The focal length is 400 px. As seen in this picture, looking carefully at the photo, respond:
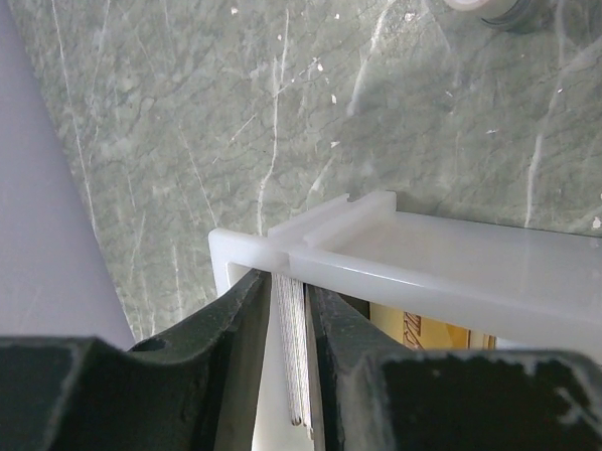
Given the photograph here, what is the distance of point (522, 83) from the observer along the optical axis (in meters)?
0.138

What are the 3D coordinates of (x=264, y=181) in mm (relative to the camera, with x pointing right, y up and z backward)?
(-21, 25, -229)

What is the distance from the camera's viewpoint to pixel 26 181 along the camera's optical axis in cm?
36.8

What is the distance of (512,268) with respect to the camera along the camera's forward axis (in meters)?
0.118

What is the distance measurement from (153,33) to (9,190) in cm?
22.4

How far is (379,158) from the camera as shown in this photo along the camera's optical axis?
0.592 feet

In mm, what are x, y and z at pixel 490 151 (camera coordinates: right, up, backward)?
(73, 28, -151)

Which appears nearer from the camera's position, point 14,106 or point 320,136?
point 320,136

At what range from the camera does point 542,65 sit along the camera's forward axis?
0.435ft

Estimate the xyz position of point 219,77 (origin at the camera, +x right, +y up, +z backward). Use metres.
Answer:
(-0.046, 0.085, -0.225)

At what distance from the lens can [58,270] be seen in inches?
15.02

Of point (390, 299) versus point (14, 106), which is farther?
point (14, 106)

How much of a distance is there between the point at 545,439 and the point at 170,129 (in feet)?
0.895

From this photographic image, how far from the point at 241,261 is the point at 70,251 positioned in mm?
330

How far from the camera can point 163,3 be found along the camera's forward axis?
0.770ft

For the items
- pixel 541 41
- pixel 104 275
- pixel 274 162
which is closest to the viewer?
pixel 541 41

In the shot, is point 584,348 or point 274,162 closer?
point 584,348

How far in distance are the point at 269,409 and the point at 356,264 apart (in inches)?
3.72

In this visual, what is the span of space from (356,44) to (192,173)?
14.4 centimetres

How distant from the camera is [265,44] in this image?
199mm

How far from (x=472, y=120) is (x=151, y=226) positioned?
257 millimetres

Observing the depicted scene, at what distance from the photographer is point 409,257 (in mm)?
132

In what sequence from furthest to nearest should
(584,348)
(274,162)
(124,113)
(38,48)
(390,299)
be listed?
(38,48), (124,113), (274,162), (390,299), (584,348)
